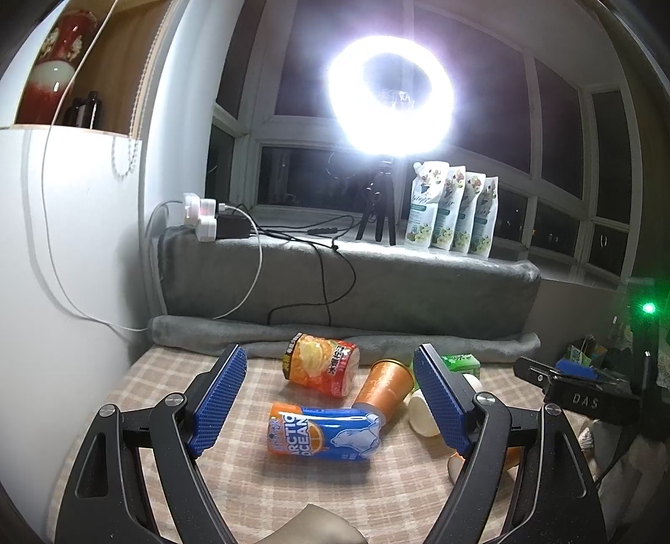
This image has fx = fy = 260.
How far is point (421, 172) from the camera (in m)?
0.596
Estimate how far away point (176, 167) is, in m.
0.480
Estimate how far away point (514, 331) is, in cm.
49.3
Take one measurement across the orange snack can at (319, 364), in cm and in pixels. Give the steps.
Real size ≈ 7.4 cm
Opposite edges: (312, 388), (327, 338)
Size in pixels = √((327 - 312)² + (388 - 338)²) = 52 px
